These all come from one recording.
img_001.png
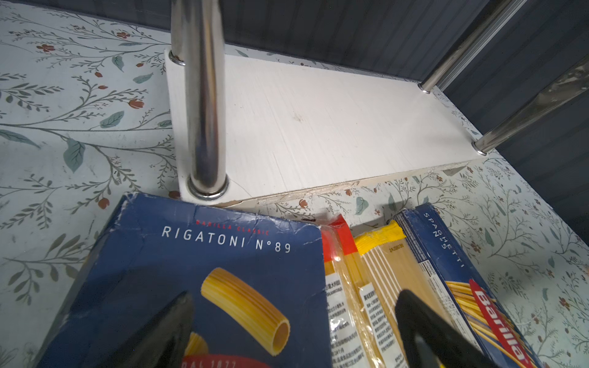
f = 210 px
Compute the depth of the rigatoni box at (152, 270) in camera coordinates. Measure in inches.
around 4.8 inches
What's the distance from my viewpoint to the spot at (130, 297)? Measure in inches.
around 4.4 inches
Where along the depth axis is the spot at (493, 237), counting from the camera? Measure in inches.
around 14.2 inches
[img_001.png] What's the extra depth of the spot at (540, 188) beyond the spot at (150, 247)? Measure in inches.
around 17.0 inches
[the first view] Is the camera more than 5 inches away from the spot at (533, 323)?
yes
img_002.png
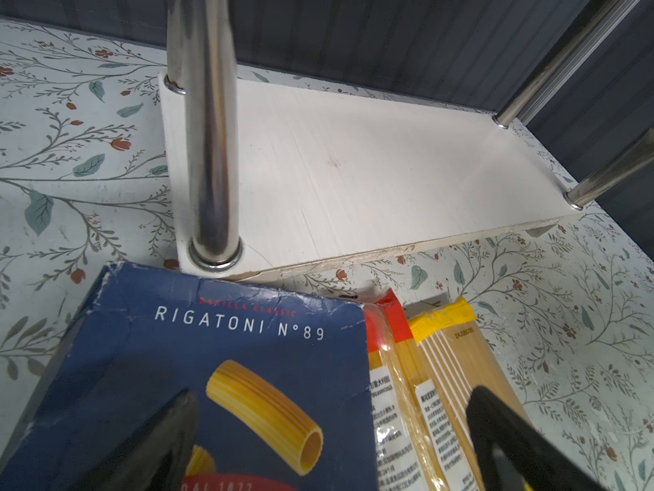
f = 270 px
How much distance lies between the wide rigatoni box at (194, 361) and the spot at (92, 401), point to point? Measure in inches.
around 1.5 inches
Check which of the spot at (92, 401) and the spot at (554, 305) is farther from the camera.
the spot at (554, 305)
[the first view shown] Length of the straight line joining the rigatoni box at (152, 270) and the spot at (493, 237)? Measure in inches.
around 19.5 inches
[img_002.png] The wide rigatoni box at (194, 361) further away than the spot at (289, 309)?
no
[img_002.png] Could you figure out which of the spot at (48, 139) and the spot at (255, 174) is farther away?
the spot at (48, 139)
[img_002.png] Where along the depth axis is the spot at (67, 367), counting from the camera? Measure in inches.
around 4.5 inches
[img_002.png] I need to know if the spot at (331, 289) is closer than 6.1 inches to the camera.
no
